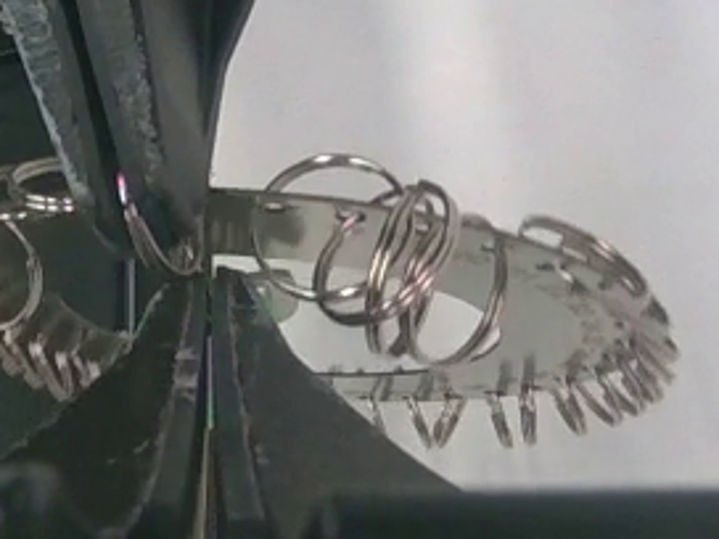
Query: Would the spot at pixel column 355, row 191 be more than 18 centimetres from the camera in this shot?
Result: Yes
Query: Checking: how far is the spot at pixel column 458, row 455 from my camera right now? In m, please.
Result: Approx. 0.338 metres
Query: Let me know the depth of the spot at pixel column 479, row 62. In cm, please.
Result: Approx. 40.0 centimetres
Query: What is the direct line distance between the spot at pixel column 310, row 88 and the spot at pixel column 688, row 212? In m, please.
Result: Approx. 0.146 metres
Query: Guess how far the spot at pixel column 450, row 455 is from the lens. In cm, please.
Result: Approx. 33.9 centimetres
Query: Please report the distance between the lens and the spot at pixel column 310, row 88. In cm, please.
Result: Approx. 40.8 centimetres
